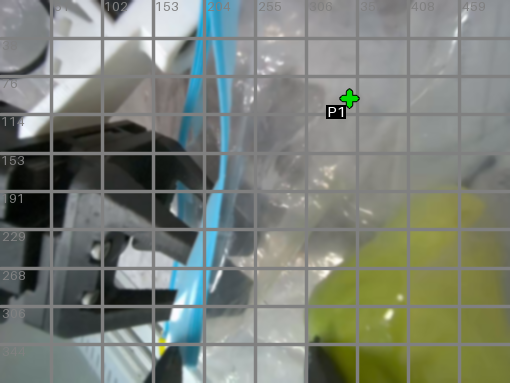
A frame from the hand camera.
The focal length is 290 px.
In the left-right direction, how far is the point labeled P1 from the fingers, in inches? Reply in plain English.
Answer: Around 2.0 in to the right.
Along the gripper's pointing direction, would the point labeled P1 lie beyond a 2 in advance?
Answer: yes
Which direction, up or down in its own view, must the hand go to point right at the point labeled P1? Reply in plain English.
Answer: The gripper should go up.
